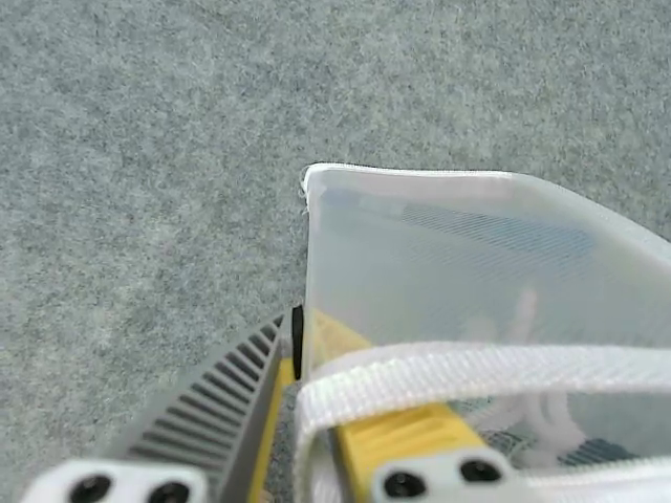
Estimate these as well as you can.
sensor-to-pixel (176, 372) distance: 9.9 inches
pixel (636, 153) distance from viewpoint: 12.7 inches
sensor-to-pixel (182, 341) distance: 10.0 inches
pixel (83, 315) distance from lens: 9.6 inches
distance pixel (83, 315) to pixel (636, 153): 14.1 inches
